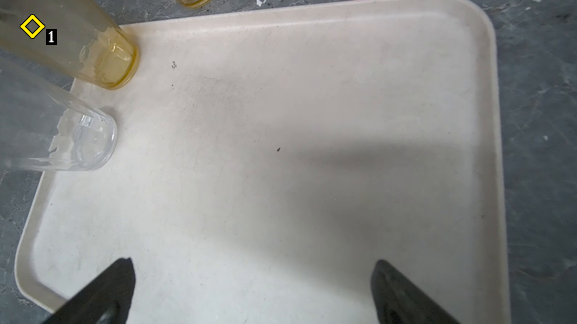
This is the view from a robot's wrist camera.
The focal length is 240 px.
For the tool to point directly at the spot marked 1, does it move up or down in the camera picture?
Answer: Up.
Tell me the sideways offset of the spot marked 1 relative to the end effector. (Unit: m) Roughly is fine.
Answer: 0.16 metres to the left.
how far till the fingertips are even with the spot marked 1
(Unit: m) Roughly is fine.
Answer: 0.14 metres.
